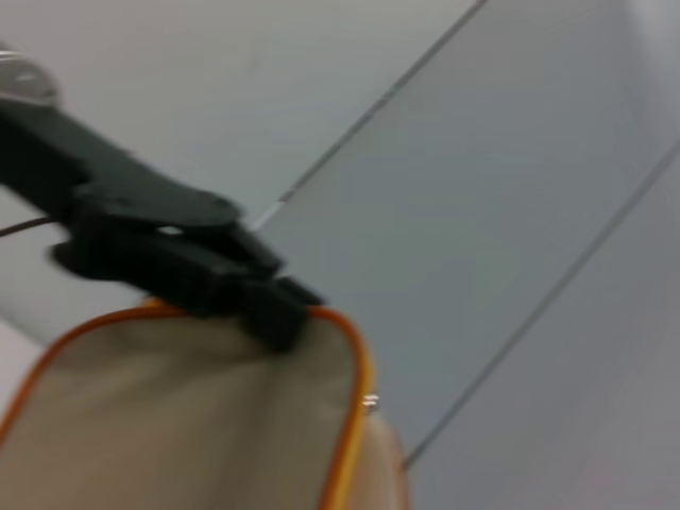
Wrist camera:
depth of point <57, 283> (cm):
76.6
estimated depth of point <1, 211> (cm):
70.2
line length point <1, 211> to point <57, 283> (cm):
10.7
